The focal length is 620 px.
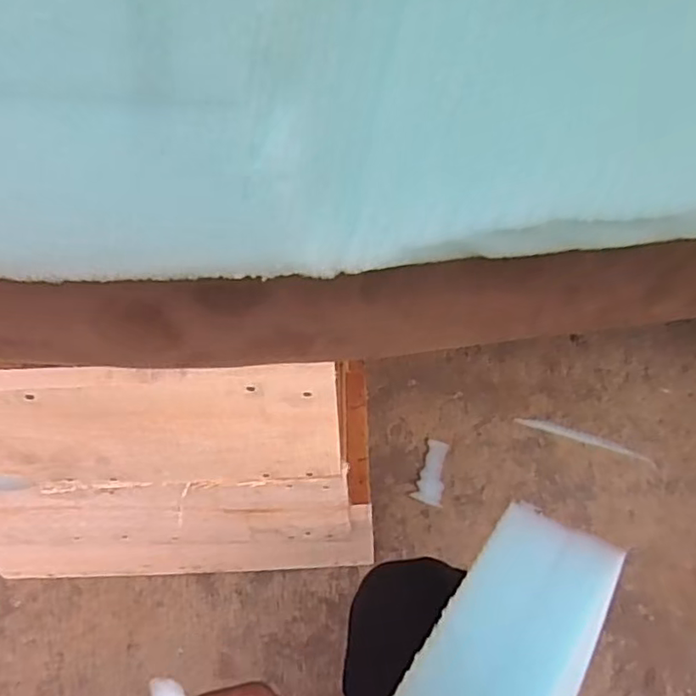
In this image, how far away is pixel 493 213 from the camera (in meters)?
0.176

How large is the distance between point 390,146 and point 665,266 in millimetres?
318

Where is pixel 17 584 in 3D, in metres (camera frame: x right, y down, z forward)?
(-0.417, 0.298, 0.777)

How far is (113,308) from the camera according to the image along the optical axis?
359 mm

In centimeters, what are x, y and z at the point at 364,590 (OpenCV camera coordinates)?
(1.6, 23.2, 59.1)

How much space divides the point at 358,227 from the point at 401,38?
2.06 inches

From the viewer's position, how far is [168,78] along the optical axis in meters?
0.132

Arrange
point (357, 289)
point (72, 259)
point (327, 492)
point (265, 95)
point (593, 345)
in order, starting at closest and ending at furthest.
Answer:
point (265, 95) → point (72, 259) → point (357, 289) → point (327, 492) → point (593, 345)

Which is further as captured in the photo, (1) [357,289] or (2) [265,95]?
(1) [357,289]

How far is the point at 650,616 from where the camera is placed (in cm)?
74.4

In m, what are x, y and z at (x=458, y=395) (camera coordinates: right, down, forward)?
(0.169, 0.072, 0.941)

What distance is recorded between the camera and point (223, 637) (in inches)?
29.09

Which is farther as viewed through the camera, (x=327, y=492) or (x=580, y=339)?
(x=580, y=339)

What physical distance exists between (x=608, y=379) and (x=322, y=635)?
0.565 metres

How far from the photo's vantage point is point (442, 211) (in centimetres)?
17.5

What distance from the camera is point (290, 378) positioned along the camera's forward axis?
1.394 ft

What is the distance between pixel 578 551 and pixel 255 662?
436mm

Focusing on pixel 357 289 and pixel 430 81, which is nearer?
pixel 430 81

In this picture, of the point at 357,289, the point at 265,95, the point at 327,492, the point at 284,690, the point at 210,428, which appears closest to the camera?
the point at 265,95

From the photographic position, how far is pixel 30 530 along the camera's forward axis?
623 mm

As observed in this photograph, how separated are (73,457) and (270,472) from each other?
0.158m

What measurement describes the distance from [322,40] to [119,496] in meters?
0.511

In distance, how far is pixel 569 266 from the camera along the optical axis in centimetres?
38.5
